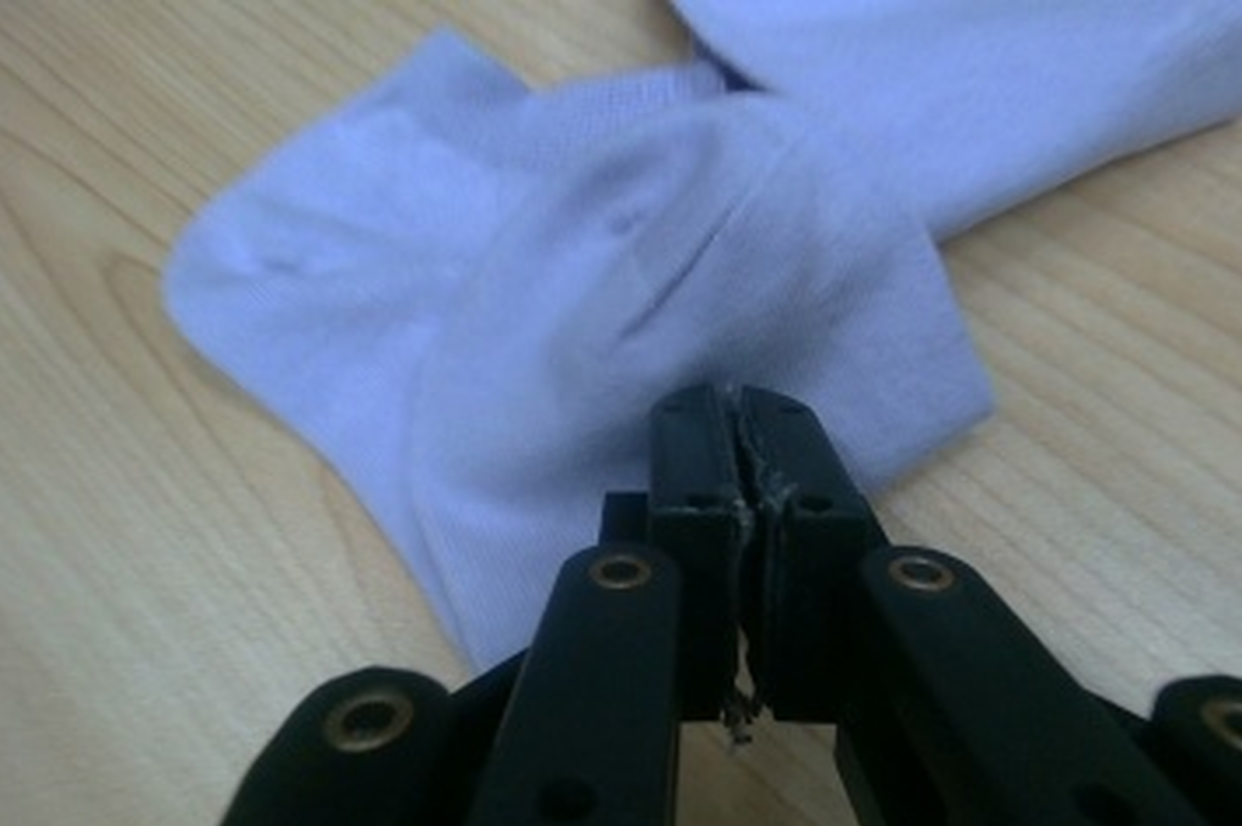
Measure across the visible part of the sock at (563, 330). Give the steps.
Physical size ≈ 8.5 cm
Opposite edges: (352, 483), (832, 138)
Apparent size = √((832 − 352)² + (483 − 138)²) = 591 px
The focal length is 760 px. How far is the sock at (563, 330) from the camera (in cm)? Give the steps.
Depth = focal length × physical size ÷ apparent size = 760 × 8.5 ÷ 591 = 10.9 cm
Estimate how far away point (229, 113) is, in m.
0.146
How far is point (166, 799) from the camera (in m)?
0.103
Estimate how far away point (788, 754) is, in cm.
10.2
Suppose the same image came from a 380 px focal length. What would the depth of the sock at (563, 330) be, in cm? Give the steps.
Depth = focal length × physical size ÷ apparent size = 380 × 8.5 ÷ 591 = 5.5 cm
